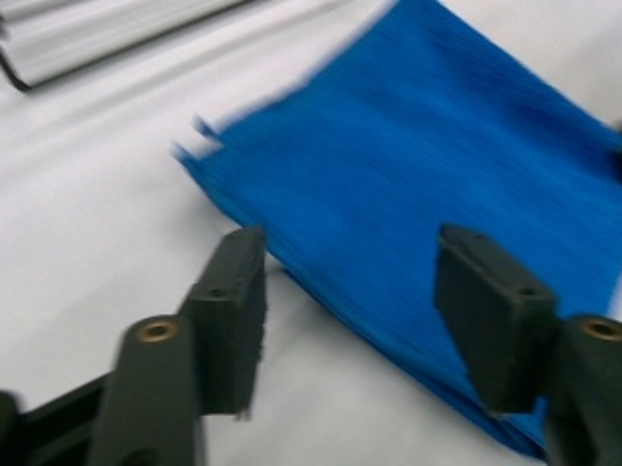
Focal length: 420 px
Q1. How far into the scene is pixel 327,249, counting from the camera? Roughly is fine.
A1. 15 cm.

Q2. For my depth test, please say which of pixel 510,35 and the blue towel at 438,175 is the farther object.
A2. Pixel 510,35.

Q3. I'm wondering how far the blue towel at 438,175 is from pixel 302,266. Roughly is fine.
A3. 7 cm.

